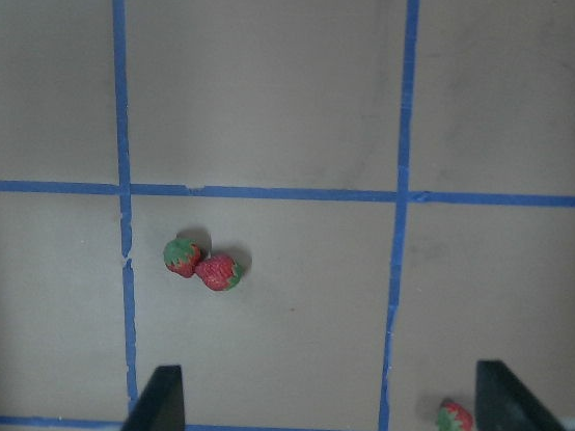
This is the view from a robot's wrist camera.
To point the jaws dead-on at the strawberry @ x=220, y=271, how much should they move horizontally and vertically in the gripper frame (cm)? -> It's 7.3 cm left and 2.8 cm down.
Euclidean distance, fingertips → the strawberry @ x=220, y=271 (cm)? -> It measures 25.6 cm.
